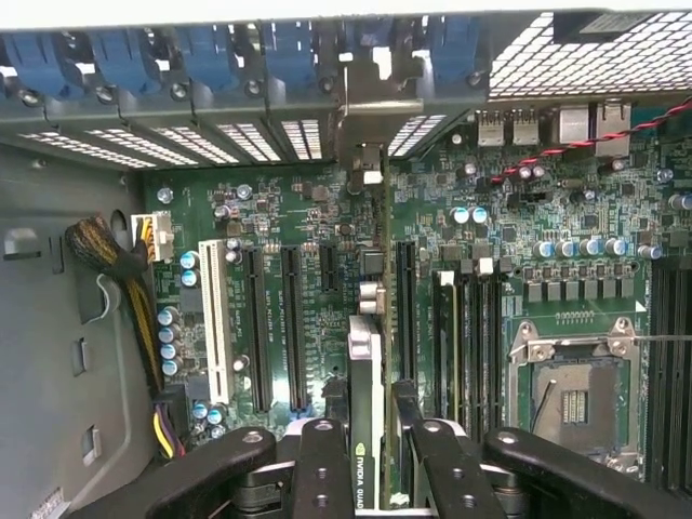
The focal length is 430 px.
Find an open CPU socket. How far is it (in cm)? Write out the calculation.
Position in the image: (573, 400)
Opposite edges: (510, 396), (639, 394)
Span in pixels = √((639 − 510)² + (396 − 394)²) = 129 px
Real span ≈ 7.7 cm
Depth = focal length × real span / span in pixels = 430 × 7.7 / 129 = 25.7 cm
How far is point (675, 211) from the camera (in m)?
0.237
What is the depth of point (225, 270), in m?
0.228
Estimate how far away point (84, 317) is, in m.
0.179
